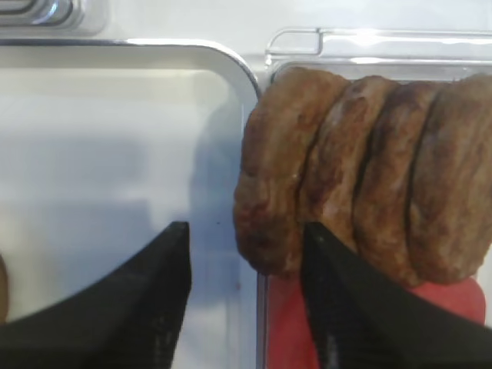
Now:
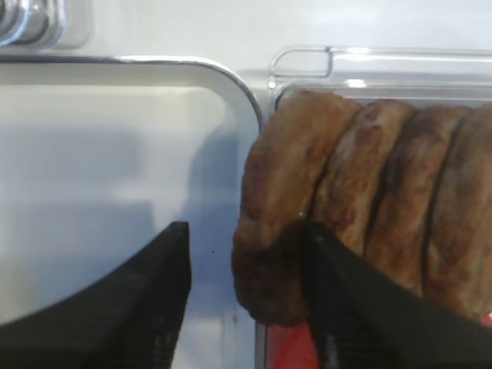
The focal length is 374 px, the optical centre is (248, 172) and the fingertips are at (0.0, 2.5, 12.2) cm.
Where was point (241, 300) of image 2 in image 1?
[242, 251]
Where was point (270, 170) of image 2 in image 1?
[266, 132]
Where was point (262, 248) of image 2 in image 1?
[259, 201]
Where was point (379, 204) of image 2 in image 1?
[365, 168]
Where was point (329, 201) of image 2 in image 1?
[320, 164]
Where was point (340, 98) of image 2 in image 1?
[330, 73]
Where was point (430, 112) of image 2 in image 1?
[412, 86]
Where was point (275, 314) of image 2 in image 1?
[272, 262]
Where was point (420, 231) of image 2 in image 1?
[401, 190]
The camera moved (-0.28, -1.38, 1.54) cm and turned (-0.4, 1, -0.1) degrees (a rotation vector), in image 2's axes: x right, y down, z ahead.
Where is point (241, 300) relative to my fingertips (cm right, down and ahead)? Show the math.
In image 1: (242, 251)
Lens distortion: small
Without the rotation = (242, 251) rotated by (0.4, -1, 0.1) degrees = (235, 248)
Shift in y = 248 - 300 = -52 px
Pixels from centre = 248 - 172 = 76 px
Depth = (focal length * move down - pixels from centre * move ahead) / shift = (374 * (-1.38) - 76 * 1.54) / (-52) = (-516.12 - 117.04) / (-52) = -633.16 / (-52) = 12.2 cm
Right of the camera = (x - centre x) * depth / focal length = (241 - 248) * 12.2 / 374 = -0.2 cm
Down from the camera = (y - centre y) * depth / focal length = (300 - 172) * 12.2 / 374 = 4.2 cm
Offset = (right, down, depth) - fingertips = (-0.2, 4.2, 12.2) - (0.0, 2.5, 12.2) = (-0.2, 1.7, 0.0) cm
Between the fingers? maybe
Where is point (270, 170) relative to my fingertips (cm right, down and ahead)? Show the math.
In image 1: (266, 132)
Lens distortion: small
Without the rotation = (266, 132) rotated by (0.4, -1, 0.1) degrees = (260, 129)
Shift in y = 129 - 170 = -41 px
Pixels from centre = 129 - 172 = -43 px
Depth = (focal length * move down - pixels from centre * move ahead) / shift = (374 * (-1.38) - (-43) * 1.54) / (-41) = (-516.12 - (-66.22)) / (-41) = -449.9 / (-41) = 11.0 cm
Right of the camera = (x - centre x) * depth / focal length = (270 - 248) * 11.0 / 374 = 0.6 cm
Down from the camera = (y - centre y) * depth / focal length = (170 - 172) * 11.0 / 374 = -0.1 cm
Offset = (right, down, depth) - fingertips = (0.6, -0.1, 11.0) - (0.0, 2.5, 12.2) = (0.6, -2.6, -1.2) cm
Between the fingers? no
